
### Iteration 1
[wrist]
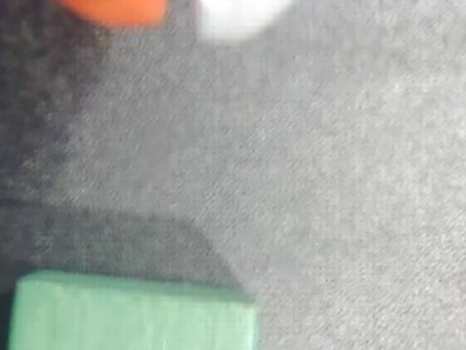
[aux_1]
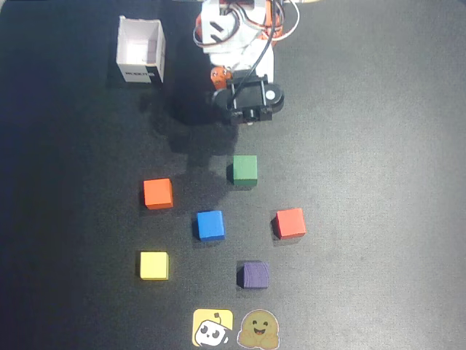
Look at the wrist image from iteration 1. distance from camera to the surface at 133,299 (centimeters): 11.6
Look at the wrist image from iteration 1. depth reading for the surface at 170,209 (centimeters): 13.1

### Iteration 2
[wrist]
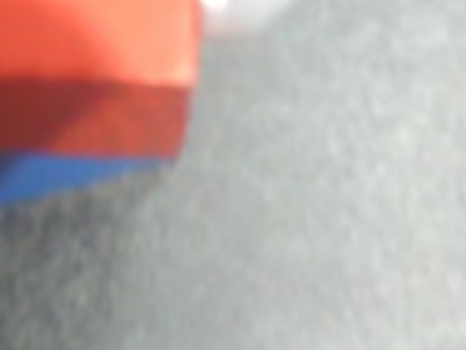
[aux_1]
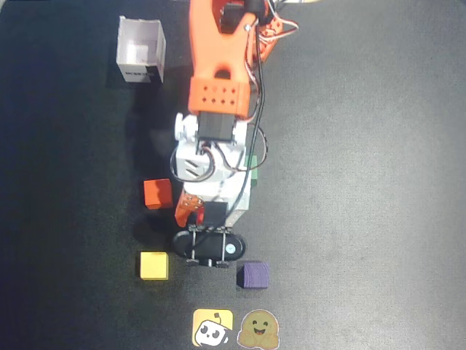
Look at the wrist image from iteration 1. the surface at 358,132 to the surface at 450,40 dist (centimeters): 1.6
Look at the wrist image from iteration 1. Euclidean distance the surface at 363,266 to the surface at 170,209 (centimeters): 2.5
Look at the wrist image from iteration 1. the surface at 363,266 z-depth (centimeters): 13.4
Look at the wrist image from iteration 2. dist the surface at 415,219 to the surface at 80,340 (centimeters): 3.9
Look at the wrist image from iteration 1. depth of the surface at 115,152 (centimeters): 13.0
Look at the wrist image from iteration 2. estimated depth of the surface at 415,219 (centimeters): 12.3
